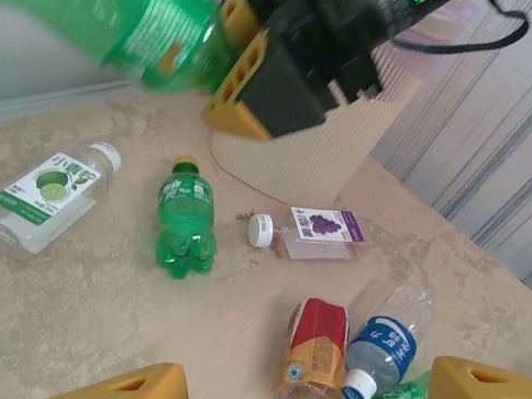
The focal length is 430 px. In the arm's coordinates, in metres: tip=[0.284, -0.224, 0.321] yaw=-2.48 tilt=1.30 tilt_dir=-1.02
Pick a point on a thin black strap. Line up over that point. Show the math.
Thin black strap: at (407, 45)
Going straight down, the gripper lands: below the image
Offset right in the image ~ 0.116 m
Offset up in the image ~ 0.376 m
Image right, in the arm's axes = (cos(yaw), sin(yaw)) = (cos(-2.48), sin(-2.48)) = (-0.789, -0.614)
Image up, in the arm's axes = (-sin(yaw), cos(yaw)) = (0.614, -0.789)
Move = offset right * image right + offset up * image up = 0.116 * (-0.789, -0.614) + 0.376 * (0.614, -0.789) = (0.139, -0.368) m
Target = tip + move = (0.284, -0.224) + (0.139, -0.368) = (0.423, -0.592) m
Distance to move = sqrt(0.139**2 + (-0.368)**2) = 0.393 m
Lined up to begin with (within 0.02 m)? 0.393 >= 0.02, so no
